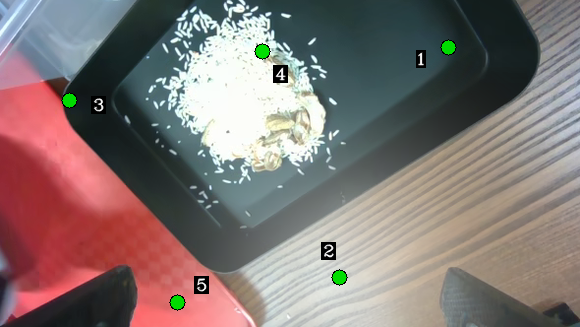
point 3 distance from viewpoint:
9 in
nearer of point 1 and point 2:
point 1
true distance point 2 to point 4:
8 in
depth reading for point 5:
13 in
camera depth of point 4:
9 in
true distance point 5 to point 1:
13 in
